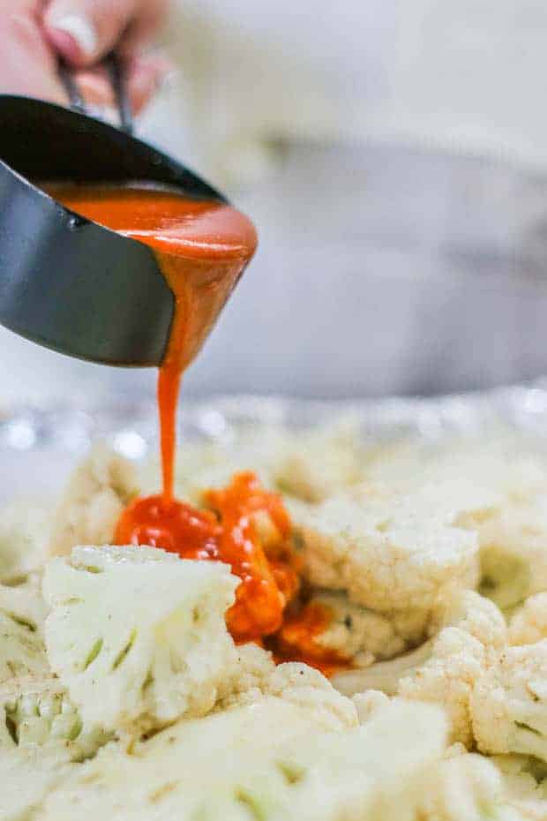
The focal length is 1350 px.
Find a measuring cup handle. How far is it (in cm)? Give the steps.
Location: (116, 86)
Opposite edges: (59, 67), (131, 107)
Apparent size = sqrt((131 - 59)^2 + (107 - 67)^2) = 82 px
Actual size ≈ 2.2 cm
Depth = focal length * actual size / apparent size = 1350 * 2.2 / 82 = 36.2 cm
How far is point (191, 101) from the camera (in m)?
0.472
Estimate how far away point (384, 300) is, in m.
0.521
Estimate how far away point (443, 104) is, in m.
0.463
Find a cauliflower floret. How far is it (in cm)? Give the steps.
Location: (138, 634)
Opposite edges: (43, 588), (227, 673)
Apparent size = sqrt((227 - 43)^2 + (673 - 588)^2) = 203 px
Actual size ≈ 4.0 cm
Depth = focal length * actual size / apparent size = 1350 * 4.0 / 203 = 26.6 cm
